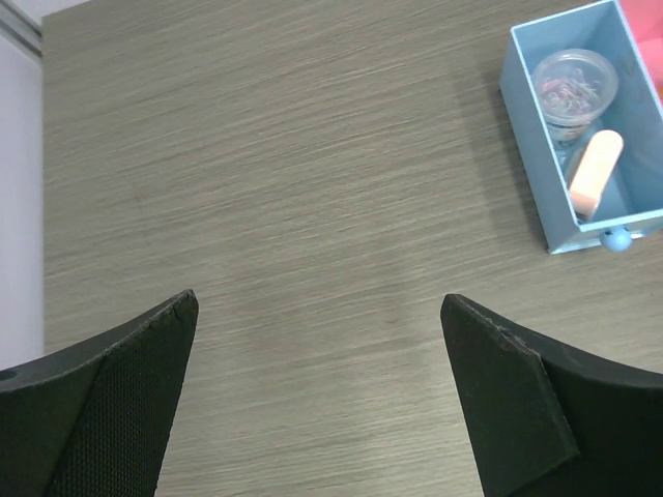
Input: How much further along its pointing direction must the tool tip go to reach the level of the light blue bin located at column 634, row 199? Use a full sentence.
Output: Projected onto the approach axis, the distance from the fingertips to the light blue bin located at column 634, row 199 comes to 15.1 cm.
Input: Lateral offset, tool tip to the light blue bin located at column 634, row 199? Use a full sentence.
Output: The left/right displacement of the light blue bin located at column 634, row 199 relative to the tool tip is 24.3 cm to the right.
